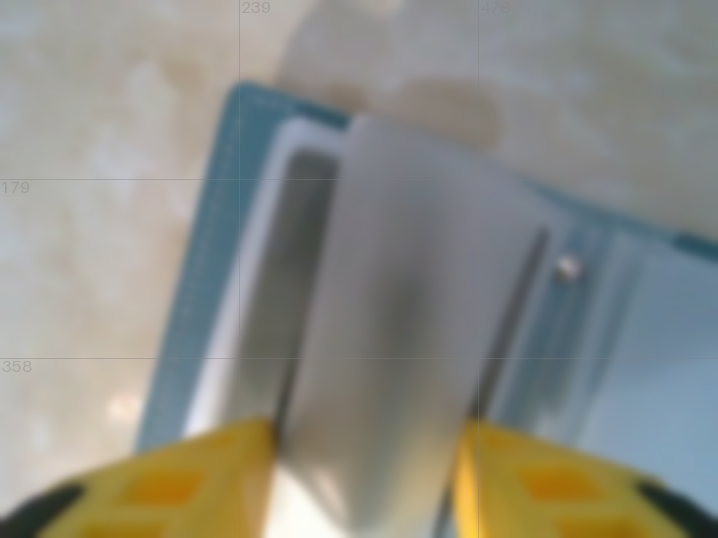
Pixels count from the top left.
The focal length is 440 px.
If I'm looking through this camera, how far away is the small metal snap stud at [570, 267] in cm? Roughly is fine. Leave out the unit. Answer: 9
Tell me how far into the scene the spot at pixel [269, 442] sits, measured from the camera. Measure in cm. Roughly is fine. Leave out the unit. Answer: 9
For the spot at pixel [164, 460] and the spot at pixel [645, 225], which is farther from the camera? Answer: spot at pixel [645, 225]
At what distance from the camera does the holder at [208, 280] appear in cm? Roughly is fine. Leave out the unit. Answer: 10
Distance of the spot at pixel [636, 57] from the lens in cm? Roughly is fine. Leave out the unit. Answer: 10
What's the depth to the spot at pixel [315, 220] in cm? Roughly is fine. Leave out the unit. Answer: 9
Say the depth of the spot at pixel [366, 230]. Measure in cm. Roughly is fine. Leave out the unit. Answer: 8
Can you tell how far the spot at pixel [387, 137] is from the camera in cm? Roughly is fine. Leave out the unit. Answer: 8
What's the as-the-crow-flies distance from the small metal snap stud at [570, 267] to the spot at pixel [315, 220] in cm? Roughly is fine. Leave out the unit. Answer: 5
